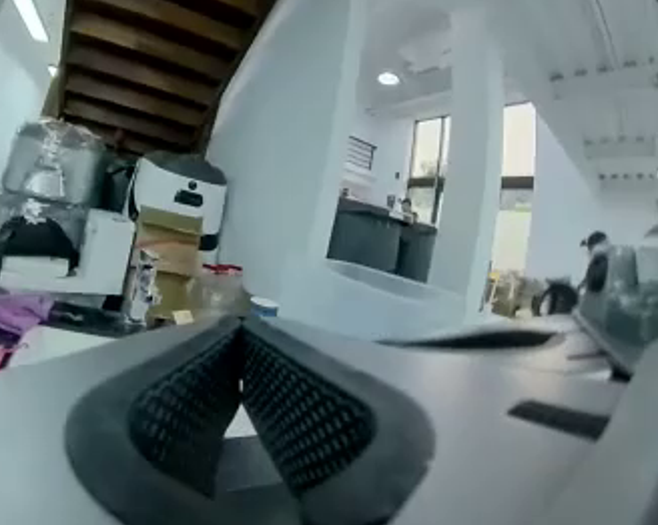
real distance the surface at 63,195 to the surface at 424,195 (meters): 7.69
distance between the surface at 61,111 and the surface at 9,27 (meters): 2.00
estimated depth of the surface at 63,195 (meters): 1.11
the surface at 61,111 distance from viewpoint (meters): 1.55
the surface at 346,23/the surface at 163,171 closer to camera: surface at 346,23
